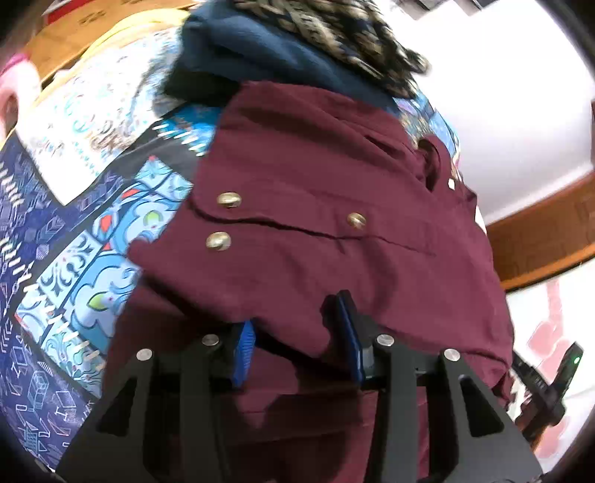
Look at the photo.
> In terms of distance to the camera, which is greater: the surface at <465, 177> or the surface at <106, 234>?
the surface at <465, 177>
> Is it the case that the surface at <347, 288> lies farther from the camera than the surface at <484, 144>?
no
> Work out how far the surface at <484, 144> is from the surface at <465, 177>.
about 38.6 cm
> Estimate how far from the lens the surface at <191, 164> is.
about 18.8 cm
